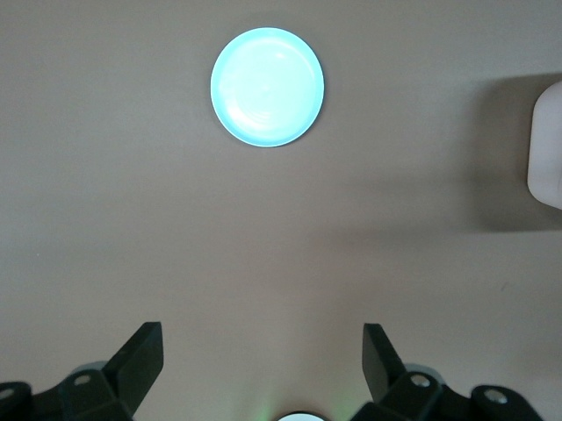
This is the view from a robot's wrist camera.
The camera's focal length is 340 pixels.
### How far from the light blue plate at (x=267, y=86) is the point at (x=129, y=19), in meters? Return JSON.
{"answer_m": 0.255}

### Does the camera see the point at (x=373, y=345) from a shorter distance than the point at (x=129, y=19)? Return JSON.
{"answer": true}

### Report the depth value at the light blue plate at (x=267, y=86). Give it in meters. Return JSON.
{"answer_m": 0.561}

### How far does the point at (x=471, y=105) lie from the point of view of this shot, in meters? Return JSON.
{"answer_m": 0.553}

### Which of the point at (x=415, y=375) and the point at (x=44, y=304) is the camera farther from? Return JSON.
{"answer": "point at (x=44, y=304)"}

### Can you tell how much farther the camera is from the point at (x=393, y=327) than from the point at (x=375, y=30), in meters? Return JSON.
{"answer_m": 0.100}

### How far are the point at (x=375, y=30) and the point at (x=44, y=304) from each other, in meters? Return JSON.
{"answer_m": 0.799}

